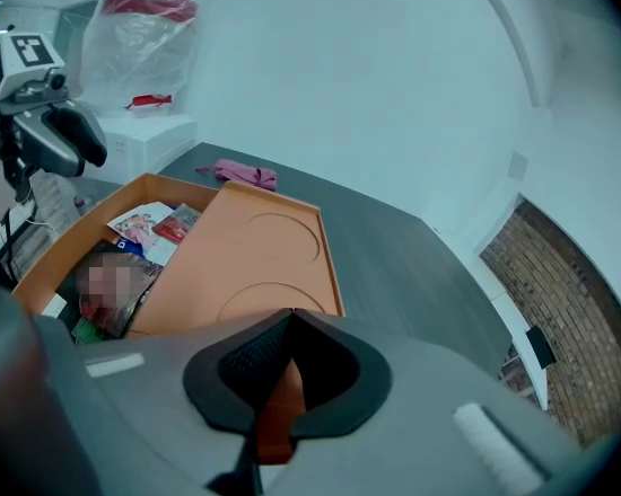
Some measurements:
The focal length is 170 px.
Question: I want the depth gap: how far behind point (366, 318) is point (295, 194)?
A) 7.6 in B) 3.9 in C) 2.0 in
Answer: A

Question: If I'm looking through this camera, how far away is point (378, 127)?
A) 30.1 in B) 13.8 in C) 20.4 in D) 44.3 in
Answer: C

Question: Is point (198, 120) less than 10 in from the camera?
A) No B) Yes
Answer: A

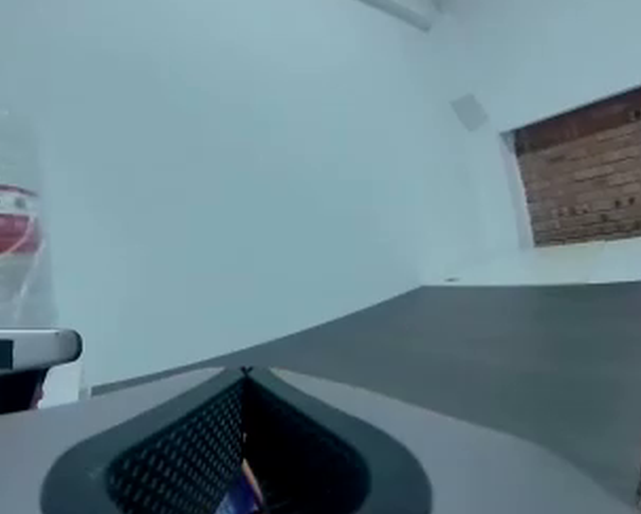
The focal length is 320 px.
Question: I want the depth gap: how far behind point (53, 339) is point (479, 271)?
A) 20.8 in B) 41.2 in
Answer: B

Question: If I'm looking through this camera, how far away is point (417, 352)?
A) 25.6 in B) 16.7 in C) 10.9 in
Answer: A

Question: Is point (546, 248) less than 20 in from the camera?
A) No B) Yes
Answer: A

